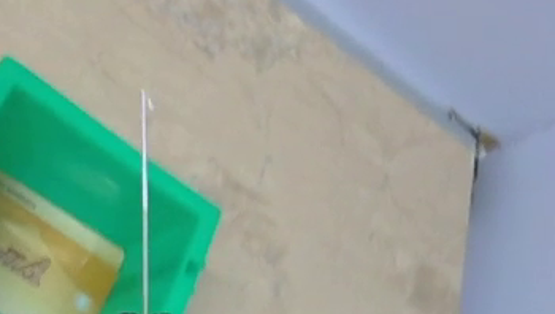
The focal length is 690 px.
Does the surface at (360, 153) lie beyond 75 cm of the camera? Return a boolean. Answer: False
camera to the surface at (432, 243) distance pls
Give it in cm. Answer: 55.0
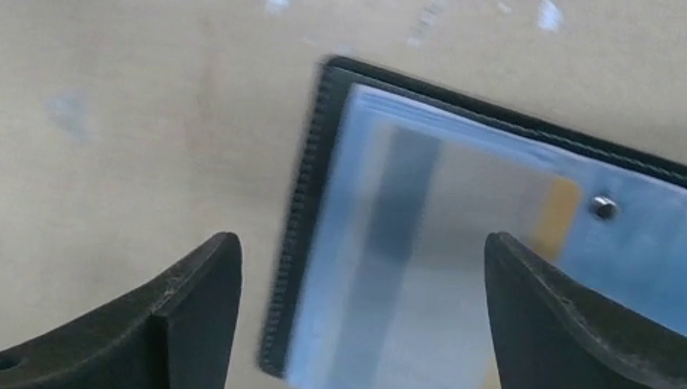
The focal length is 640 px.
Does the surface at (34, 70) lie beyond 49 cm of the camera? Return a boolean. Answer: False
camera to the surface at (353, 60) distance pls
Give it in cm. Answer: 16.9
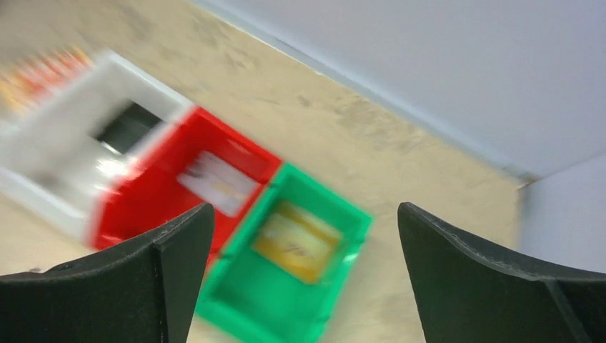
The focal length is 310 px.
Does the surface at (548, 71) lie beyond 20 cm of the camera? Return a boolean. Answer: True
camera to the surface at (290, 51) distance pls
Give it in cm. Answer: 52.9
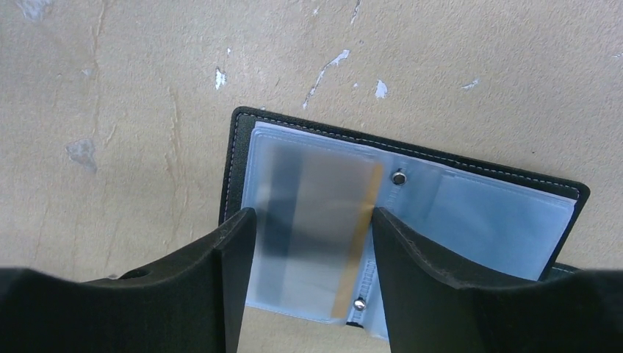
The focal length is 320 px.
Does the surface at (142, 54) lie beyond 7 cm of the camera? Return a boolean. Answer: True
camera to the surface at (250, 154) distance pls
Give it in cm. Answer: 14.8
